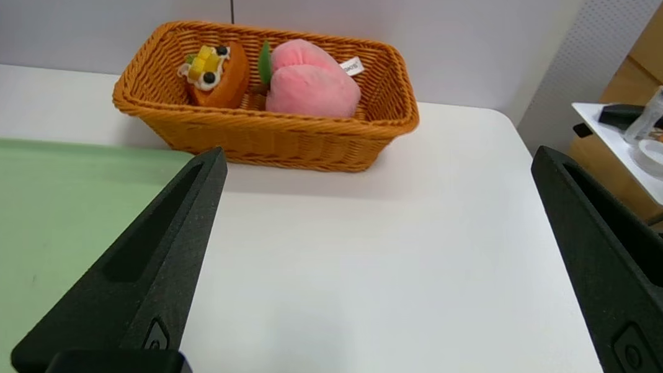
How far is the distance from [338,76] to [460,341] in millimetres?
290

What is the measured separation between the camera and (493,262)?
1.291 feet

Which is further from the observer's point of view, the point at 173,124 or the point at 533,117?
the point at 533,117

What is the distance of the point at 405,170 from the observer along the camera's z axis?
48.6 centimetres

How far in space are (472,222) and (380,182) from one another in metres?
0.11

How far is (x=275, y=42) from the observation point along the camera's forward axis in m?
0.50

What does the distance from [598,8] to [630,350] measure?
4.873ft

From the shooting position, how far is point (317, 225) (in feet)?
1.32

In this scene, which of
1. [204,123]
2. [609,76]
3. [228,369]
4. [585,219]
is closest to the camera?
[585,219]

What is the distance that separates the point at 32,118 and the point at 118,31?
14.4 cm

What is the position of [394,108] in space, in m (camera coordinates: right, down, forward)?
(0.070, -0.086, 0.443)

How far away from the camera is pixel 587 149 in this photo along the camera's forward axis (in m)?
1.86

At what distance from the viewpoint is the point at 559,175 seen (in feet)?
0.36

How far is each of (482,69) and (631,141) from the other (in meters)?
0.70

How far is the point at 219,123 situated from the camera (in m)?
0.36

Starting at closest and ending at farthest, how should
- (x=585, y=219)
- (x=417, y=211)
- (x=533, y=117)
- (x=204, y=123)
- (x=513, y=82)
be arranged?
(x=585, y=219)
(x=204, y=123)
(x=417, y=211)
(x=513, y=82)
(x=533, y=117)

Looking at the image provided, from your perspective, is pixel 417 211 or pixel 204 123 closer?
pixel 204 123

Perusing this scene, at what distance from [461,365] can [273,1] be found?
0.44 m

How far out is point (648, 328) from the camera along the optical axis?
7.3cm

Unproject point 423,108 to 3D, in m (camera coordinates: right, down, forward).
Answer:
(0.137, -0.116, 0.593)

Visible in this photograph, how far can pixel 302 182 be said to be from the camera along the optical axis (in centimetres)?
44.6

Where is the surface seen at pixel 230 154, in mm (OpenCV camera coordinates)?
(-107, -35, 432)

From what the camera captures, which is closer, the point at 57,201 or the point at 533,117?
the point at 57,201
